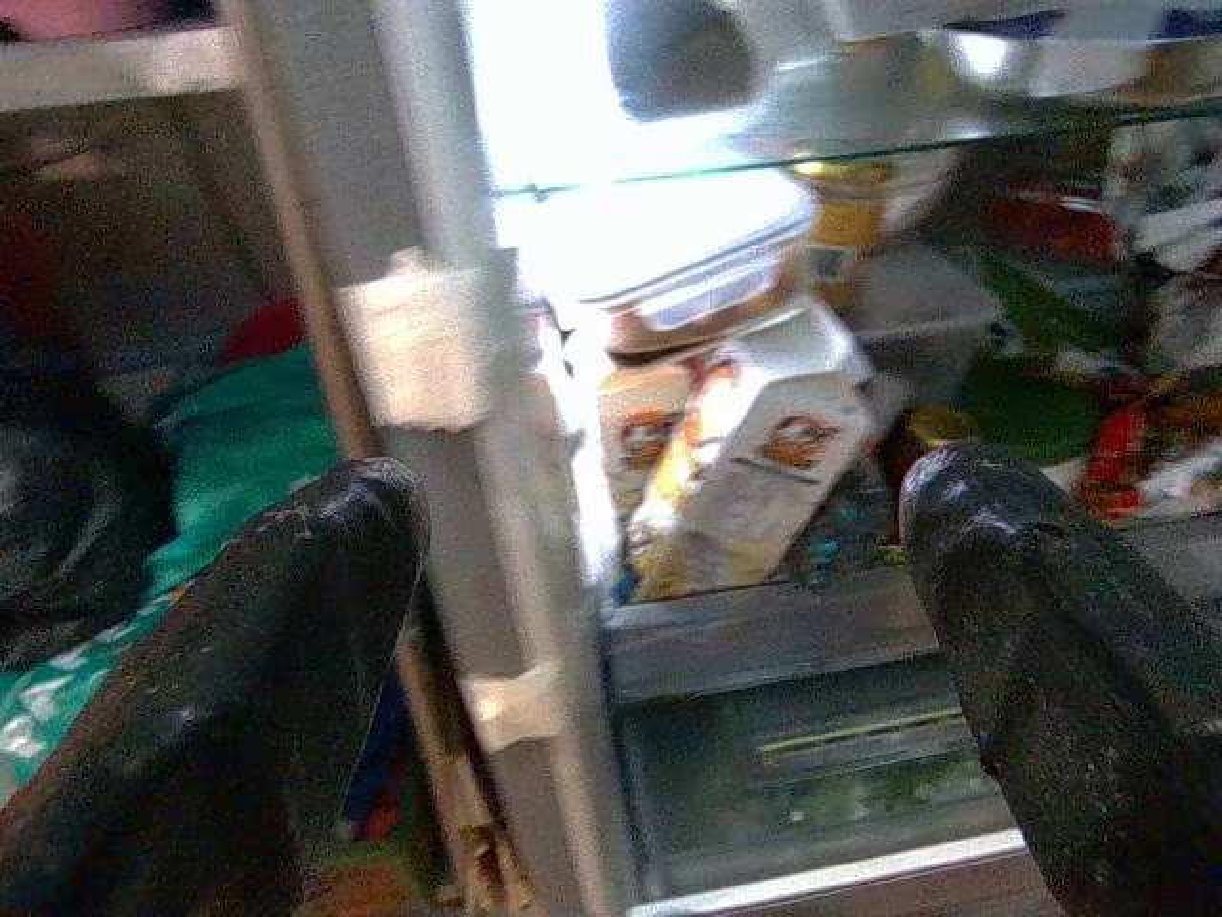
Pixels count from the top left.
Compute the real length of the carton at (774, 428). No need to be exact. -> 18 centimetres
I want the one farther from the camera, the crisper drawer at (757, 784) or the carton at (774, 428). -> The crisper drawer
Looking at the picture, what's the actual width of the carton at (774, 428)? No need to be exact. -> 9 centimetres
